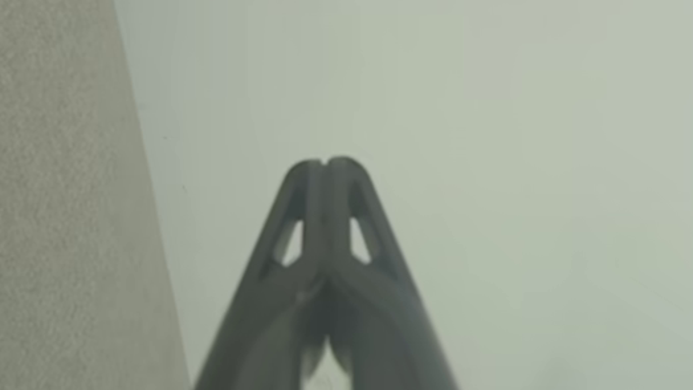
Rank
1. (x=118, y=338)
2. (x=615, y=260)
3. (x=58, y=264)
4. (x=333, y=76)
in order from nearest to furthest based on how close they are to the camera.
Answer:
(x=58, y=264)
(x=118, y=338)
(x=333, y=76)
(x=615, y=260)

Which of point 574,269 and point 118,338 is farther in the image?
point 574,269

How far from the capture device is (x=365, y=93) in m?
0.65

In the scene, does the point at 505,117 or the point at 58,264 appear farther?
the point at 505,117

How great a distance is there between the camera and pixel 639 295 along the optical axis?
811 mm

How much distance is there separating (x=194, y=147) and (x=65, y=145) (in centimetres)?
38.6

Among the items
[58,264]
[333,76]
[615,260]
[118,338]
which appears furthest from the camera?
[615,260]

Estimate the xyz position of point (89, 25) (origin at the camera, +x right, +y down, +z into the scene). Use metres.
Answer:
(-0.136, -0.089, 0.334)

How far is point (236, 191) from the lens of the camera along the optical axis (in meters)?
0.73

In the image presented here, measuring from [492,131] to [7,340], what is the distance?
20.61 inches

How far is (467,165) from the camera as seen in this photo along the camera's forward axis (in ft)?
2.32

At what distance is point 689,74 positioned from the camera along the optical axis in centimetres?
63.3

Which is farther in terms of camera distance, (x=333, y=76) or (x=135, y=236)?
(x=333, y=76)

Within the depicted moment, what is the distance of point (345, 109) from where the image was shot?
0.66m

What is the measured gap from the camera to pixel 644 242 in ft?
2.55

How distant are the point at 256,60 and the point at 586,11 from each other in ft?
1.04

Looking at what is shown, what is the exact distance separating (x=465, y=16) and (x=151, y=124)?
1.104ft

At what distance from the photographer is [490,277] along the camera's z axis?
81.7 centimetres

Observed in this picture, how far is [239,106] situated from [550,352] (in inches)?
20.81

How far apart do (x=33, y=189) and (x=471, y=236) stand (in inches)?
22.56

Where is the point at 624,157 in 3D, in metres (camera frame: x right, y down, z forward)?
(0.302, -0.041, 0.700)

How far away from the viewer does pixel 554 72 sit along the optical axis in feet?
2.09

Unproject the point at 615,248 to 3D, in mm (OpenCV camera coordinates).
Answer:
(323, 64, 785)
